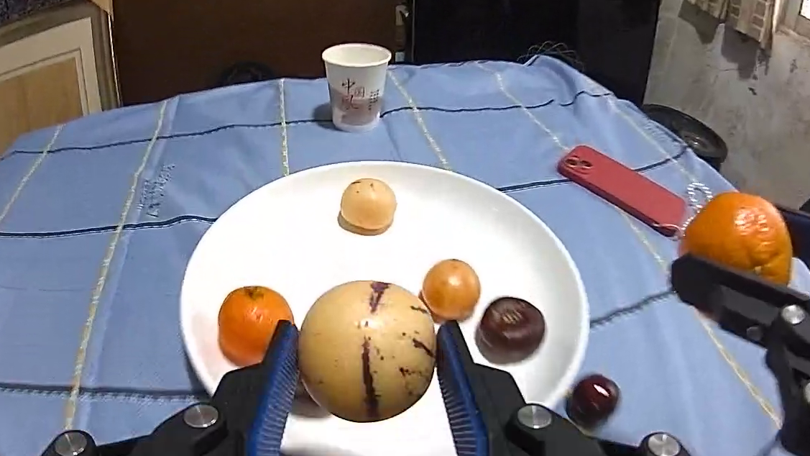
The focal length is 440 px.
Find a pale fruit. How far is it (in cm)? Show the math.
Position in the image: (367, 206)
Endpoints: (364, 235), (372, 178)
Span in the image = sqrt((372 - 364)^2 + (235 - 178)^2) = 58 px
True span ≈ 4.3 cm
Depth = focal length * true span / span in the image = 440 * 4.3 / 58 = 32.6 cm
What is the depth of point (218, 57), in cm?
112.8
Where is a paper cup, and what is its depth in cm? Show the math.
Position in the image: (356, 85)
Endpoints: (328, 90), (385, 80)
Span in the image = sqrt((385 - 328)^2 + (90 - 80)^2) = 58 px
True span ≈ 6.0 cm
Depth = focal length * true span / span in the image = 440 * 6.0 / 58 = 45.5 cm
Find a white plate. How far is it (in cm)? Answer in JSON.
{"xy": [545, 269], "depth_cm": 29.0}
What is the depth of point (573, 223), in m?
0.367
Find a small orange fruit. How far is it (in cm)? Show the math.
Position in the image: (450, 288)
Endpoints: (421, 290), (480, 290)
Span in the image = 480 - 421 = 59 px
True span ≈ 3.8 cm
Depth = focal length * true span / span in the image = 440 * 3.8 / 59 = 28.3 cm
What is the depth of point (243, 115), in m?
0.501
